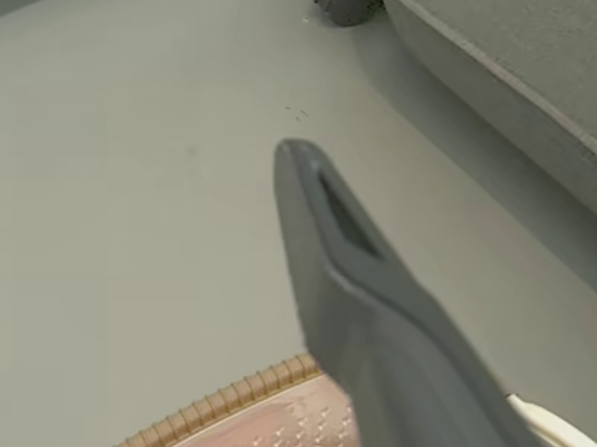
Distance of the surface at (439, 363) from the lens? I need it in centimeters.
It's about 8.3 centimeters away.
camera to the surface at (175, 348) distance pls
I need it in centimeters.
48.5 centimeters, roughly.
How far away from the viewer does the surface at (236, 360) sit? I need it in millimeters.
488 millimeters, roughly.
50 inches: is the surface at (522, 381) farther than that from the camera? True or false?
False
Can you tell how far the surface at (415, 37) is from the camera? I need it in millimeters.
Depth: 564 millimeters.
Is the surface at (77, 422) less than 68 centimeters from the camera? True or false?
True
